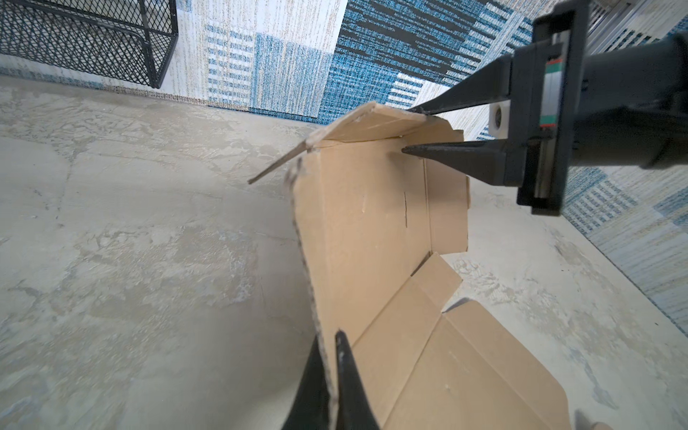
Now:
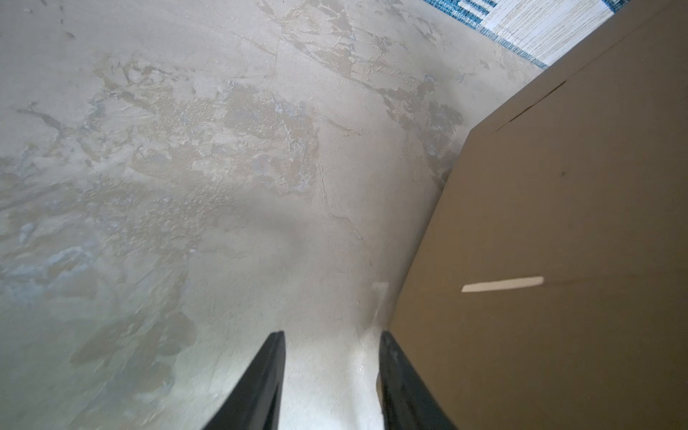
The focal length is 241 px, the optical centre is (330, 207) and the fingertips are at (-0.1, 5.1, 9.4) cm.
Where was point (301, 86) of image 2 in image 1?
[243, 215]
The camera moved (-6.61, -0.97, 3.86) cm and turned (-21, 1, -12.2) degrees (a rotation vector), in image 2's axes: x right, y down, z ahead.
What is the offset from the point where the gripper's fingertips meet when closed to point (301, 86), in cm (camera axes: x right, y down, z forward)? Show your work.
Match in image 1: (243, 215)
Lens distortion: small
With the camera's turn undone = (243, 215) rotated by (21, -1, 12.2) degrees = (242, 103)
Parallax in x = 242 - 301 = -59 px
Pixels from centre = 242 - 330 = -88 px
Depth = (focal length * move right - pixels from centre * move ahead) / parallax = (241 * (-6.61) - (-88) * 3.86) / (-59) = (-1593.01 - (-339.68)) / (-59) = -1253.33 / (-59) = 21.2 cm
Right of the camera ≈ -2.5 cm
Down from the camera ≈ -10.0 cm
From the fingertips = (right, down, depth) - fingertips = (-2.5, -10.0, 21.2) - (-0.1, 5.1, 9.4) = (-2.4, -15.1, 11.8) cm
Between the fingers? no
